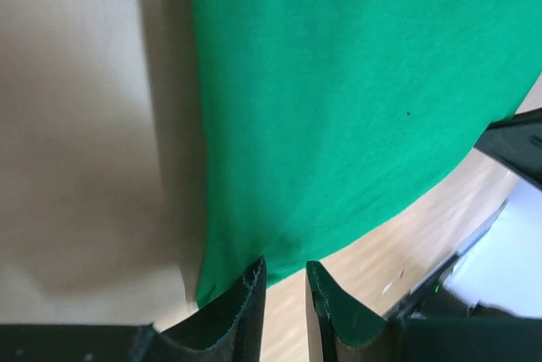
how far do I still have to push forward to be even with the green fabric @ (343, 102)
A rough figure will do. Don't use digits.
=> thirty-one millimetres
On which side, left or right, of the fingers is the green fabric?
=> right
